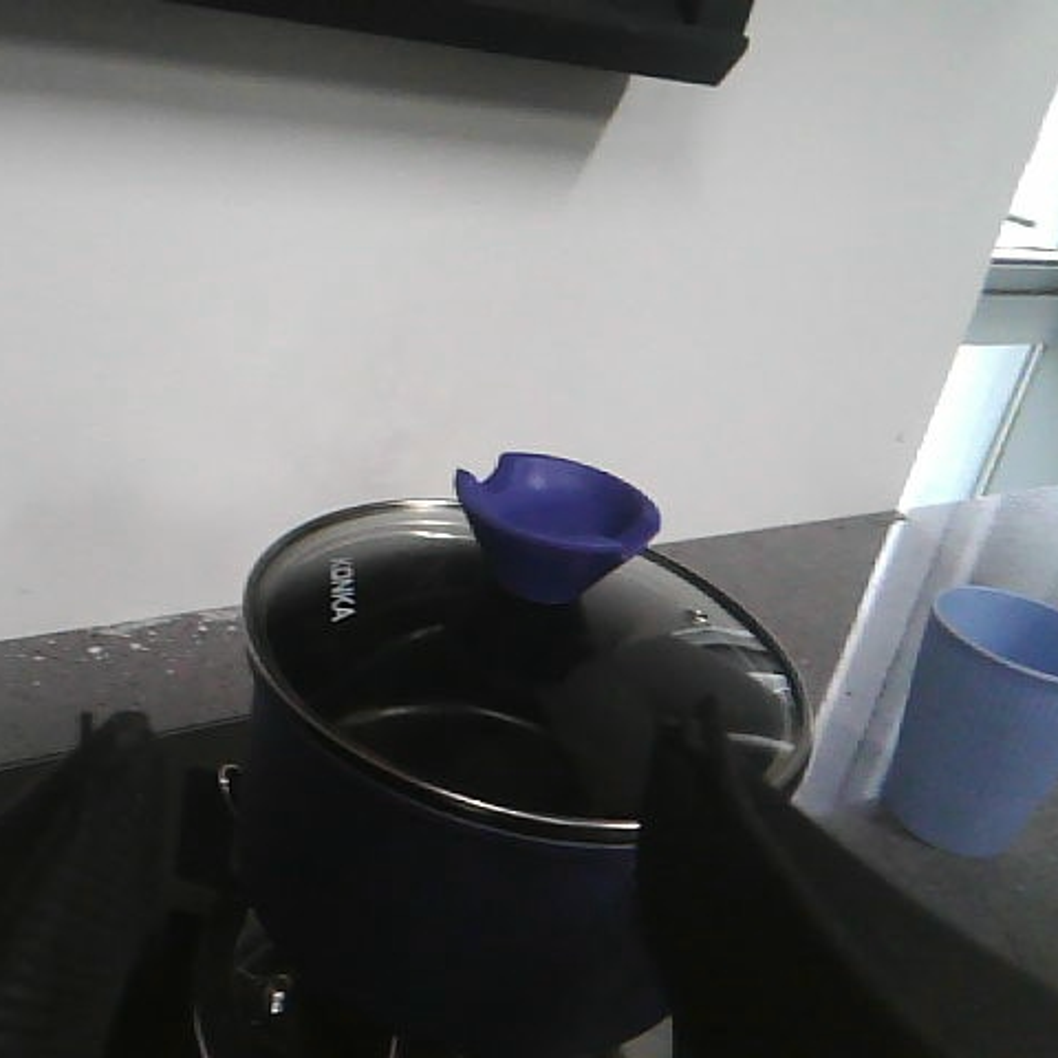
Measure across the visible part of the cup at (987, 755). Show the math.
True size ≈ 12.3 cm
Opposite edges: (955, 852), (1039, 601)
Size in the image = √((1039 − 955)² + (852 − 601)²) = 265 px
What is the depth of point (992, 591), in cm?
51.7
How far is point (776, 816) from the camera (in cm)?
9.1
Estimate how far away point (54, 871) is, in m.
0.079
